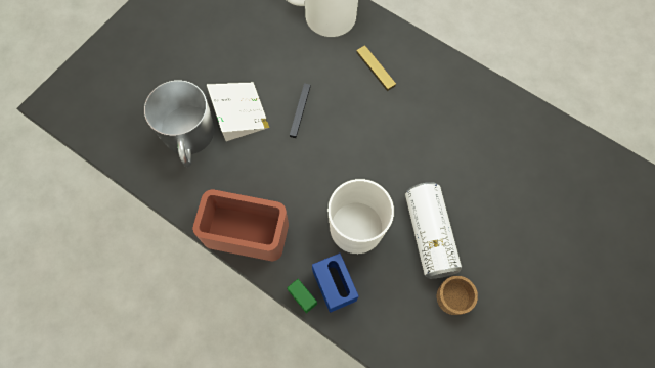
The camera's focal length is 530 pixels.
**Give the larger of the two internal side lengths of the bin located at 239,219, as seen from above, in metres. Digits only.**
0.105

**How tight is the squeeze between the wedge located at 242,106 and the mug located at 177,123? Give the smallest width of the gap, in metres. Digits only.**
0.008

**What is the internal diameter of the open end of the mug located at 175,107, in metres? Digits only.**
0.089

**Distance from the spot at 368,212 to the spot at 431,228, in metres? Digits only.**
0.104

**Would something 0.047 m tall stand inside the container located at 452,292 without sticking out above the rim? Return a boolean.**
False

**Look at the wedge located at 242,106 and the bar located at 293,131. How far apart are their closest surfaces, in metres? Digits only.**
0.036

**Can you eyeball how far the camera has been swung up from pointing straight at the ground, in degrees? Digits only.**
20

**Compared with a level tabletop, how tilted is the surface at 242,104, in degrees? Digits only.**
25

